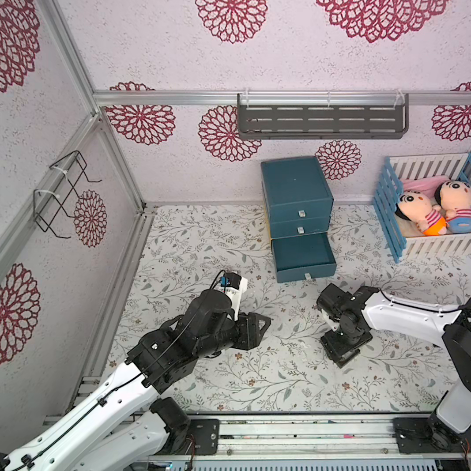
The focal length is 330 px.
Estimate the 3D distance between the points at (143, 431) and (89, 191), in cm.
68.3
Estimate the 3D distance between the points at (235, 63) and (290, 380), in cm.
85.6
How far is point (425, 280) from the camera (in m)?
1.033
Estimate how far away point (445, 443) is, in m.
0.656
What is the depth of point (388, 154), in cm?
113.0
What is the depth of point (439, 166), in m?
1.129
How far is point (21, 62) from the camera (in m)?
0.710
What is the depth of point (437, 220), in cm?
104.3
